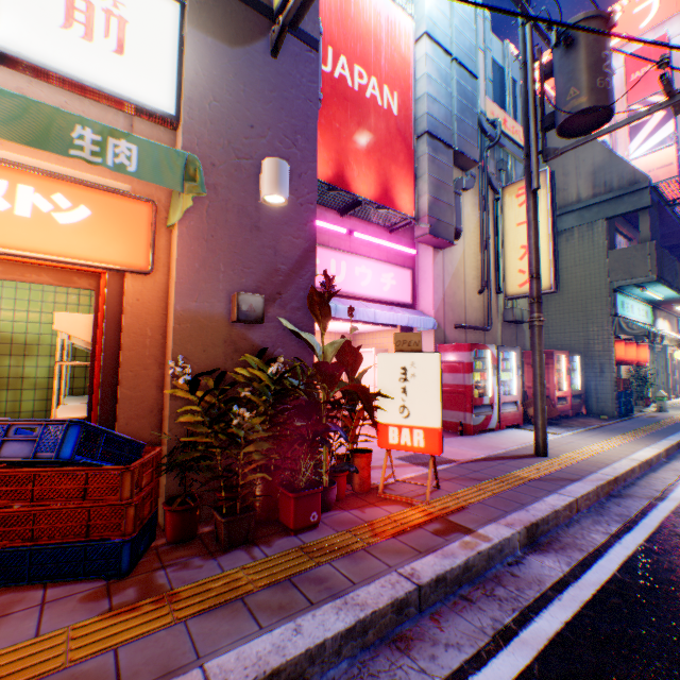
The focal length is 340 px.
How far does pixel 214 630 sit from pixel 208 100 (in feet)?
15.0

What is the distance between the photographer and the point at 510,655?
204cm

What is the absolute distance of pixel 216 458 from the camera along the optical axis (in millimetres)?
3424

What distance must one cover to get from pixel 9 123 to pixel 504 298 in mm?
10396

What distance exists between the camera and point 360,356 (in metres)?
4.18

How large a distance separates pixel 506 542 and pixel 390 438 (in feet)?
5.16

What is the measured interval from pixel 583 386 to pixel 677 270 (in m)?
5.68

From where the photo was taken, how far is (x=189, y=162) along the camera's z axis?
2740 millimetres

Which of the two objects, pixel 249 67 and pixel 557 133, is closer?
pixel 249 67

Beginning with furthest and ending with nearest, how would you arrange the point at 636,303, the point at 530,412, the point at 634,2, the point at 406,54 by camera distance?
the point at 634,2
the point at 636,303
the point at 530,412
the point at 406,54

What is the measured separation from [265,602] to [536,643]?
67.7 inches

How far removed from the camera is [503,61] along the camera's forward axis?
11.5 m

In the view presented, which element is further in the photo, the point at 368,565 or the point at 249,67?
the point at 249,67

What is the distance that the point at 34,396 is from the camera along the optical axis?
16.9 ft

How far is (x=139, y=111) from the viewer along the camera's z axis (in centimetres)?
335

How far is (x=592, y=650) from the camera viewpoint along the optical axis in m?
2.07

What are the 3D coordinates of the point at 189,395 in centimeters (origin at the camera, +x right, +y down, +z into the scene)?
(-130, 48, 294)

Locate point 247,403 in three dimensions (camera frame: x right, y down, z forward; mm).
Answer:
(-861, 585, 3148)

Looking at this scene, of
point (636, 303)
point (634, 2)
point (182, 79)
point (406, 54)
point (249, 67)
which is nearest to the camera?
point (182, 79)

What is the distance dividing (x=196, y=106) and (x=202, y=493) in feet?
12.9

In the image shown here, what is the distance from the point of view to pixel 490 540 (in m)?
2.98

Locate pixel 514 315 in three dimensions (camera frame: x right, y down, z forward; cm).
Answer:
(524, -75, 1019)
